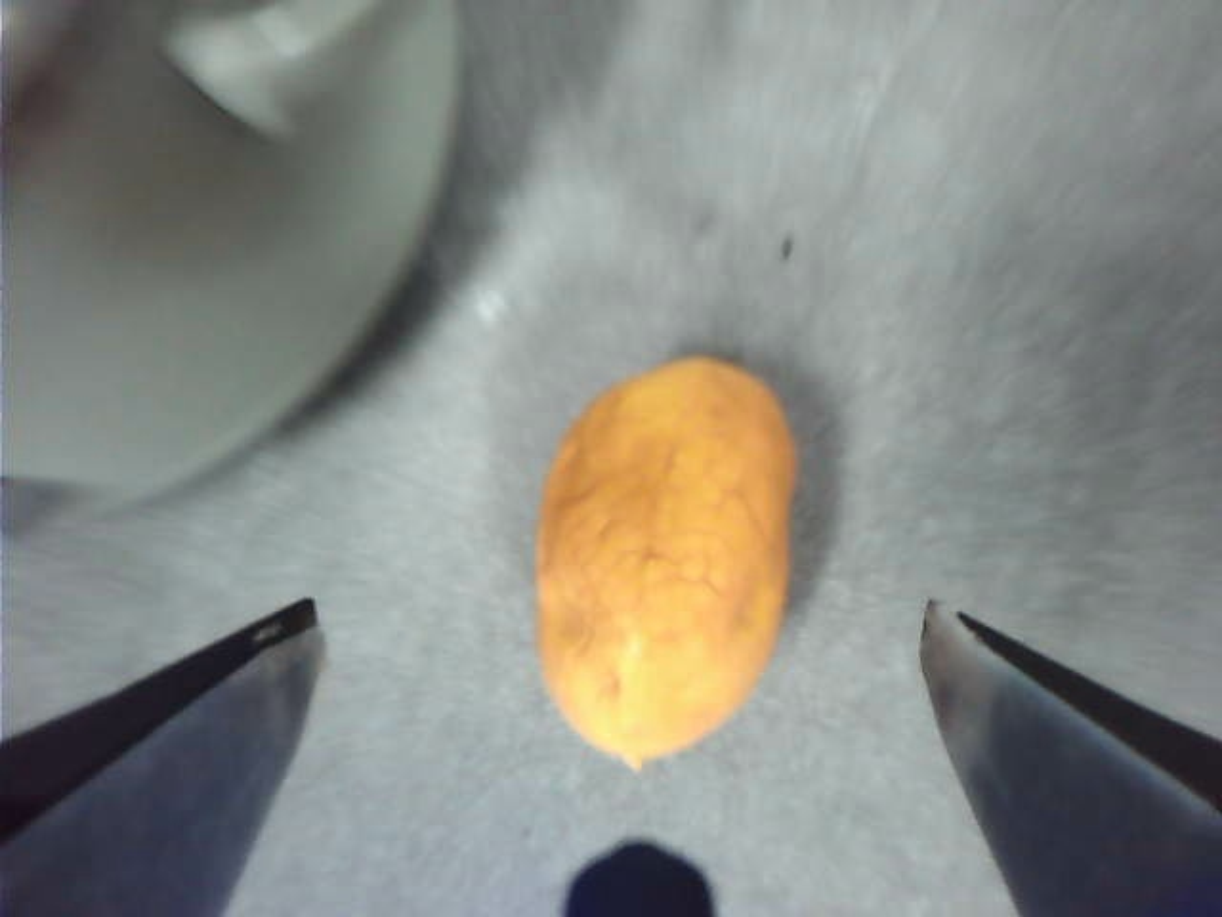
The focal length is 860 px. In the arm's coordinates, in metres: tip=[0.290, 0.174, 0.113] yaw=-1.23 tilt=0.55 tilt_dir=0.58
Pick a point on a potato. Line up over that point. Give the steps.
Potato: at (663, 551)
Spot straight below the gripper: (653, 617)
Offset right in the image ≈ 0.002 m
Offset up in the image ≈ 0.014 m
Image right, in the arm's axes = (cos(yaw), sin(yaw)) = (cos(-1.23), sin(-1.23)) = (0.334, -0.942)
Image up, in the arm's axes = (-sin(yaw), cos(yaw)) = (0.942, 0.334)
Move = offset right × image right + offset up × image up = 0.002 × (0.334, -0.942) + 0.014 × (0.942, 0.334) = (0.014, 0.003) m
Goal = tip + move = (0.290, 0.174) + (0.014, 0.003) = (0.304, 0.177) m
Length of the move = √(0.014² + 0.003²) = 0.014 m
Lined up before the move (within 0.02 m)? 0.014 < 0.02, so yes
